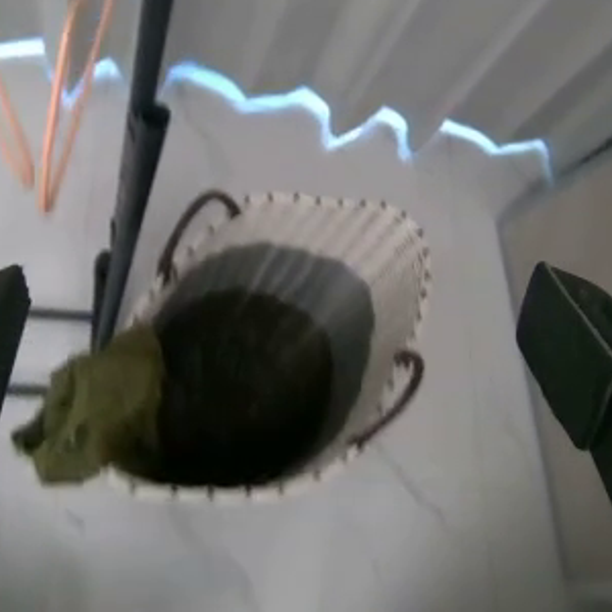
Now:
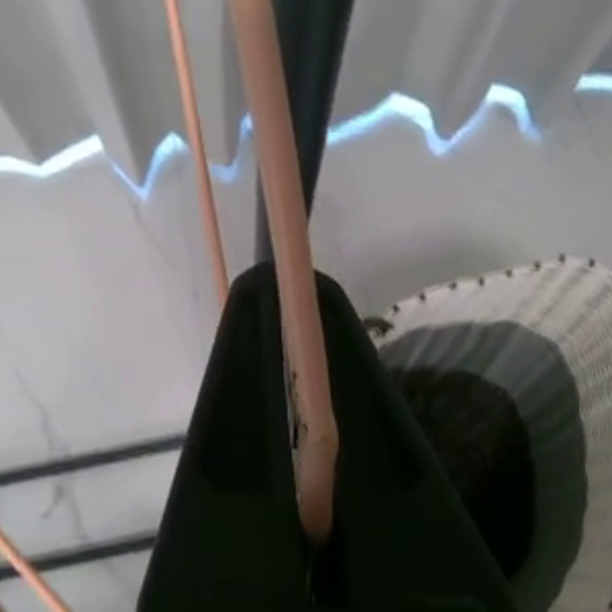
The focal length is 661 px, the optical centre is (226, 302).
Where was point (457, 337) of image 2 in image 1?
[296, 263]
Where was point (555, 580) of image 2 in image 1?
[316, 454]
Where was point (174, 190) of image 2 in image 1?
[98, 110]
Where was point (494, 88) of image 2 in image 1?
[384, 110]
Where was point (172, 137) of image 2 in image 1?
[108, 63]
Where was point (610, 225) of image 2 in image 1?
[445, 245]
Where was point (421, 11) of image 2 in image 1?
[338, 15]
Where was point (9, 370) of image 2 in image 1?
out of view
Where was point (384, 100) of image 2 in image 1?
[295, 90]
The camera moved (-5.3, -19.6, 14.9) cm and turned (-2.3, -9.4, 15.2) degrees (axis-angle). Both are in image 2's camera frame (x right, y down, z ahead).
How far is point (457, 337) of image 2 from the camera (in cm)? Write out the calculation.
Same point in image 1: (296, 263)
Lens distortion: small
Without the rotation = (296, 263) rotated by (2.3, 9.4, -15.2) degrees = (391, 203)
Parallax in y = 203 − 337 = -134 px
Pixels from centre = 203 − 302 = -99 px
Depth = (focal length × move down − pixels from centre × move ahead) / parallax = (661 × (-19.6) − (-99) × 14.9) / (-134) = (-12955.6 − (-1475.1)) / (-134) = -11480.5 / (-134) = 85.7 cm
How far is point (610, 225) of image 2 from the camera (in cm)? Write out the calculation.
Same point in image 1: (445, 245)
Lens distortion: small
Without the rotation = (445, 245) rotated by (2.3, 9.4, -15.2) degrees = (545, 139)
Parallax in y = 139 − 225 = -86 px
Pixels from centre = 139 − 302 = -163 px
Depth = (focal length × move down − pixels from centre × move ahead) / parallax = (661 × (-19.6) − (-163) × 14.9) / (-86) = (-12955.6 − (-2428.7)) / (-86) = -10526.9 / (-86) = 122.4 cm
